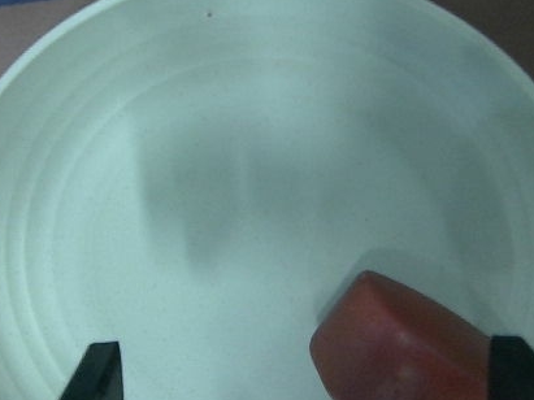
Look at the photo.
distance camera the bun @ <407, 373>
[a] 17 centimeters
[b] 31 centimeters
[a] 17 centimeters
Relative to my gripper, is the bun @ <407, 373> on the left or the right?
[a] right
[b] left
[a] right
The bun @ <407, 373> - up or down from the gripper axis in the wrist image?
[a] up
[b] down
[b] down
